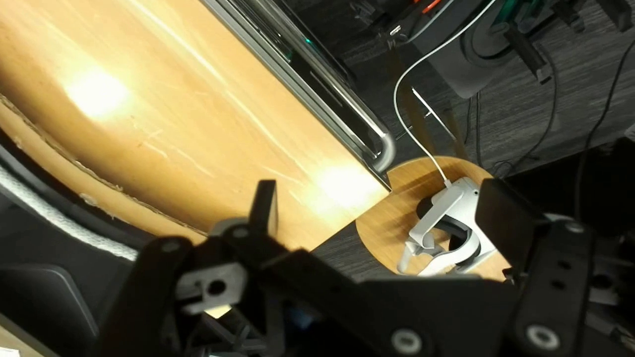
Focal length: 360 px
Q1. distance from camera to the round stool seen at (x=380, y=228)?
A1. 0.779 m

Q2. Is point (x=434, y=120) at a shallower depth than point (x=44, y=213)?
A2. no

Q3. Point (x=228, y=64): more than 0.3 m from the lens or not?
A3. yes

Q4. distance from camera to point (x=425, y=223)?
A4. 0.659 m

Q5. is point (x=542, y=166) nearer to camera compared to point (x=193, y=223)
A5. no

